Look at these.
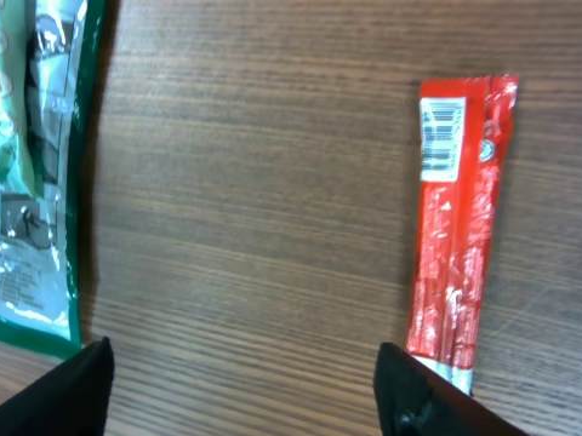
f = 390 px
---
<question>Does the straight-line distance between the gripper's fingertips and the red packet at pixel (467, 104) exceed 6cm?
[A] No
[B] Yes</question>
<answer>[B] Yes</answer>
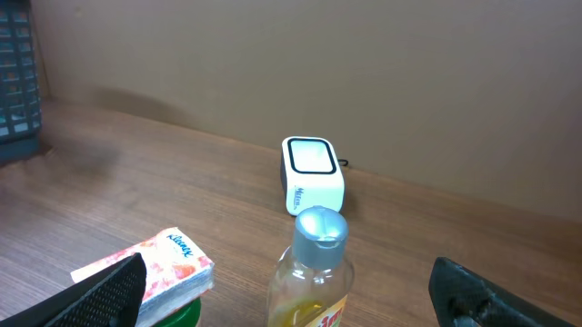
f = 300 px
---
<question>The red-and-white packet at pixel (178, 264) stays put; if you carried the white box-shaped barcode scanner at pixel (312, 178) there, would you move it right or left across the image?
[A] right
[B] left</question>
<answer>[B] left</answer>
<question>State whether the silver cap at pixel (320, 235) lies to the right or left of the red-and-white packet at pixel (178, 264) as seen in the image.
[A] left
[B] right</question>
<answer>[B] right</answer>
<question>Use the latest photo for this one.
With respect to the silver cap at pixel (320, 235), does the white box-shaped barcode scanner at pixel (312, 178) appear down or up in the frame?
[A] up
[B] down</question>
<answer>[A] up</answer>
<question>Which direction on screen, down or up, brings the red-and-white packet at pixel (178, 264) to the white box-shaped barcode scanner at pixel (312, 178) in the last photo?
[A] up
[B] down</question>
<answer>[A] up</answer>
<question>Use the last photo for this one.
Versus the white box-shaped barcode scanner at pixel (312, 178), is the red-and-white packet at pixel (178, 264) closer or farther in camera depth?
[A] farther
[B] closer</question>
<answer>[B] closer</answer>
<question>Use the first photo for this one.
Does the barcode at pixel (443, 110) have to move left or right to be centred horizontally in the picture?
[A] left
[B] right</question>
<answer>[A] left</answer>
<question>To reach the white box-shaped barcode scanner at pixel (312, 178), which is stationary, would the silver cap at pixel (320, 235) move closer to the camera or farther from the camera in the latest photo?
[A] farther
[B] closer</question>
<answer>[A] farther</answer>
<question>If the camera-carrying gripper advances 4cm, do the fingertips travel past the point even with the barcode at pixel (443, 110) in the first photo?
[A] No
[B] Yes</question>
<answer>[A] No</answer>
